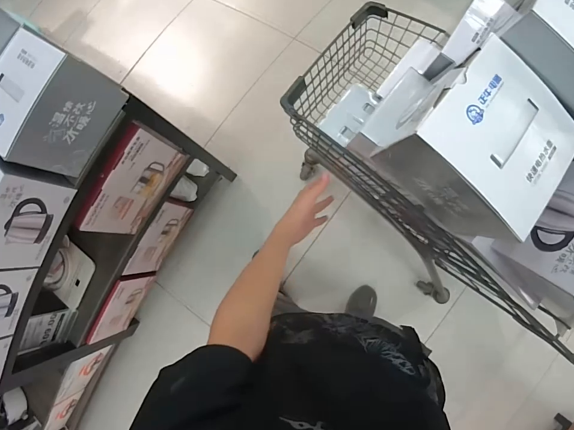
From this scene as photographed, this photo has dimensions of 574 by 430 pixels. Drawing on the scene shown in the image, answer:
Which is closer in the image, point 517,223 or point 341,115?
point 517,223

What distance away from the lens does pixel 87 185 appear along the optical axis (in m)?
0.704

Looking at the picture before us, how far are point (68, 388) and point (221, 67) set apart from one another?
151.9 cm

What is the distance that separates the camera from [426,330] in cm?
136.6

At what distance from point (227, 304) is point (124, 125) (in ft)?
1.555

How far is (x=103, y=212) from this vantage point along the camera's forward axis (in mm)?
815

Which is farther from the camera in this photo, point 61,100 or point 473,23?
point 61,100

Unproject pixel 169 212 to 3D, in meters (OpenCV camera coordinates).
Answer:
(-0.396, -0.017, 1.213)

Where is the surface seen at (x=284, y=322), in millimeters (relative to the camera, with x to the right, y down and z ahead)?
(-5, 166, 557)

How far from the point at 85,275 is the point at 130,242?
19.1 centimetres

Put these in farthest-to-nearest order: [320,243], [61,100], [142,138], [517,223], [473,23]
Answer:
[320,243] → [61,100] → [142,138] → [473,23] → [517,223]

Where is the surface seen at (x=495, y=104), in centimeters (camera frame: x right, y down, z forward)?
(23.1, -13.3, 36.0)

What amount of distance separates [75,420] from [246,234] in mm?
1316

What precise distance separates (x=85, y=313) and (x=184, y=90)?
3.510ft

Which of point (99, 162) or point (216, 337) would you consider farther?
point (99, 162)

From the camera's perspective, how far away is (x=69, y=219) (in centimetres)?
69.5

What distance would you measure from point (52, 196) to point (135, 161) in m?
0.258

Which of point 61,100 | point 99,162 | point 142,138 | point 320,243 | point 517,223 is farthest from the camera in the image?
point 320,243

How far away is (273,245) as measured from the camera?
56.8cm

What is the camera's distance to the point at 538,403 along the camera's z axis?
131.4cm

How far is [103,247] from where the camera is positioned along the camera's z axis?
3.449 ft

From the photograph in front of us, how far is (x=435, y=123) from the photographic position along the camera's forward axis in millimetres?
361

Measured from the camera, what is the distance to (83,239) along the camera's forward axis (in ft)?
3.408
